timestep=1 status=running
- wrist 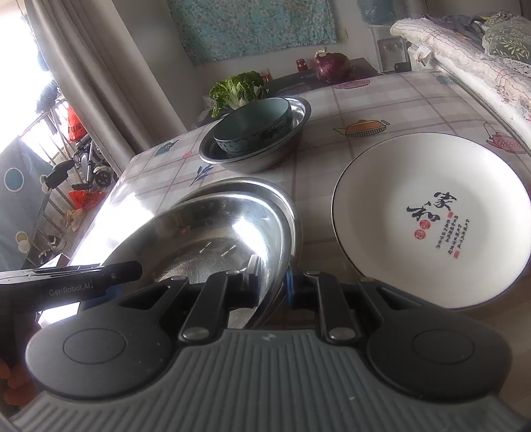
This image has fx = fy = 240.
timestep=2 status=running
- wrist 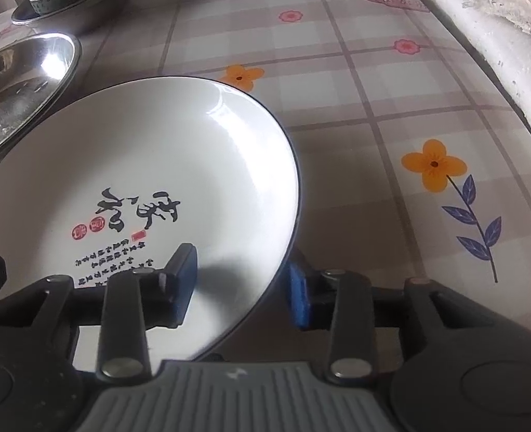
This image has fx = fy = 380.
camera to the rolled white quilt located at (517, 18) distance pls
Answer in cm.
20.6 centimetres

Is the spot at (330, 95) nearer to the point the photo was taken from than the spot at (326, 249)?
No

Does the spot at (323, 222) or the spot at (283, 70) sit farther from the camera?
The spot at (283, 70)

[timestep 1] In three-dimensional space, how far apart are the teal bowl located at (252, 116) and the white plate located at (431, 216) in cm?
28.9 centimetres

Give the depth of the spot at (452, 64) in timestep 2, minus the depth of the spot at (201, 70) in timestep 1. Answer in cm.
-169.1 centimetres

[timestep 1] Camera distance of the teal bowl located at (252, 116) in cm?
37.0 centimetres

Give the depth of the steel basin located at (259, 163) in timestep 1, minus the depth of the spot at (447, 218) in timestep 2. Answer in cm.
13.0 centimetres

